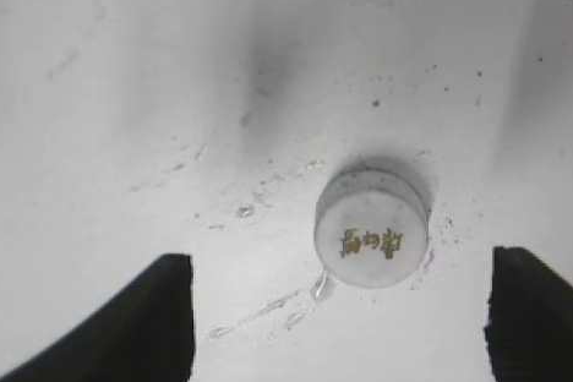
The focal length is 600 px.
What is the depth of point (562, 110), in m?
0.144
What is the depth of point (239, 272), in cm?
16.7
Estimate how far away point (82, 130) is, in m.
0.152
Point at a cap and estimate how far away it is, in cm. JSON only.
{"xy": [371, 227], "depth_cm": 14.6}
